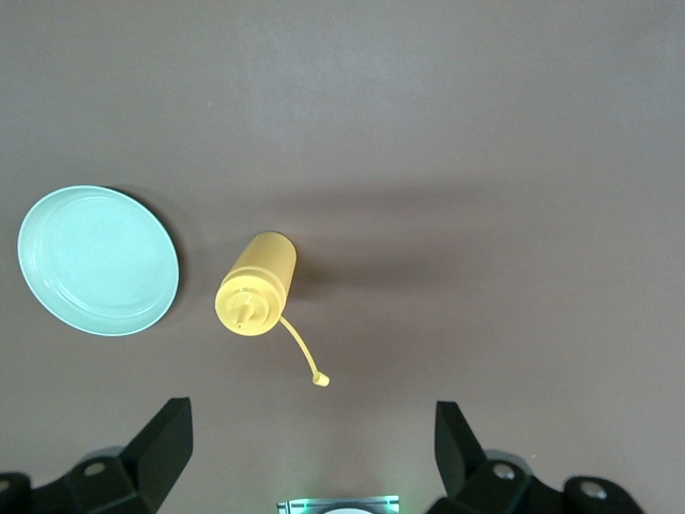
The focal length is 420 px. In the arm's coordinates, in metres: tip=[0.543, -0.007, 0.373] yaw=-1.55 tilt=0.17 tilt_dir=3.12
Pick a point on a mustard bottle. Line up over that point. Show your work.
Mustard bottle: pixel (258, 287)
Going straight down, the gripper lands at: (335, 223)
Gap right in the picture ≈ -0.068 m
Gap up in the picture ≈ -0.027 m
Picture right, in the arm's axes = (cos(yaw), sin(yaw)) = (cos(-1.55), sin(-1.55)) = (0.021, -1.000)
Picture up, in the arm's axes = (-sin(yaw), cos(yaw)) = (1.000, 0.021)
Move = gap right × picture right + gap up × picture up = -0.068 × (0.021, -1.000) + (-0.027) × (1.000, 0.021) = (-0.028, 0.067) m
Target = tip + move = (0.543, -0.007) + (-0.028, 0.067) = (0.515, 0.060) m
Length of the move = √((-0.028)² + 0.067²) = 0.073 m
Lined up already (within 0.02 m)? 0.073 ≥ 0.02, so no
